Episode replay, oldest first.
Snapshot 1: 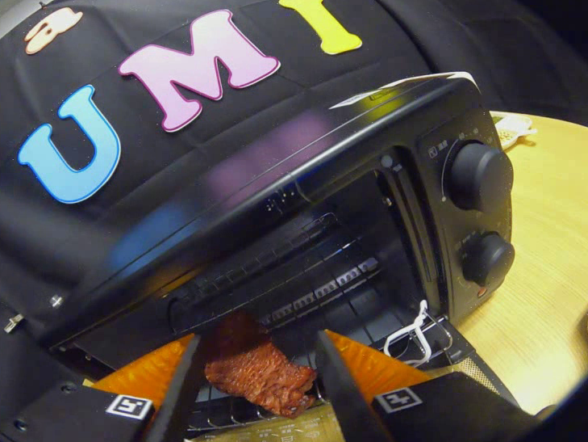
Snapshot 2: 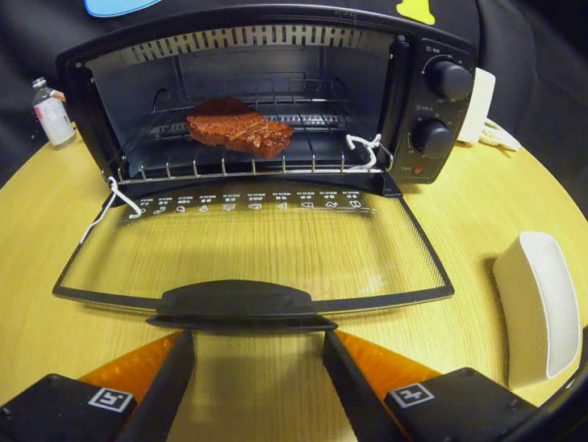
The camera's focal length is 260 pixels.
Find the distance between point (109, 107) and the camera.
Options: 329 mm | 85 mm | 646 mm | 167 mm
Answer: 167 mm
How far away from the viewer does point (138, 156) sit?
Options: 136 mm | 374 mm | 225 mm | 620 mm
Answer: 225 mm
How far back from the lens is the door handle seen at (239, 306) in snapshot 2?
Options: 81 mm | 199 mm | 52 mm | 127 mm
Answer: 127 mm
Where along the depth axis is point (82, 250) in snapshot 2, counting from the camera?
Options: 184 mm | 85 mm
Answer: 184 mm
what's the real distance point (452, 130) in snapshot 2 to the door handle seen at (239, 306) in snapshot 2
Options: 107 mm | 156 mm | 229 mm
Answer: 229 mm
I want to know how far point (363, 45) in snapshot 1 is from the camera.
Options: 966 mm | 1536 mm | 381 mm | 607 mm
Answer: 607 mm
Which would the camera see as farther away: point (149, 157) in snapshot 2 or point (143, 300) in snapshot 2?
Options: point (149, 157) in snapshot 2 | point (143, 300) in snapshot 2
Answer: point (149, 157) in snapshot 2
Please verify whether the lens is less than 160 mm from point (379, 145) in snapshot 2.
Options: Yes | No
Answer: No
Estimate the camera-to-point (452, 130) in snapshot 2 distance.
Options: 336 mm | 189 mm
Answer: 189 mm
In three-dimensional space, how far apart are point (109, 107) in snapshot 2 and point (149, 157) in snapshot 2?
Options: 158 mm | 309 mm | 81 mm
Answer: 81 mm
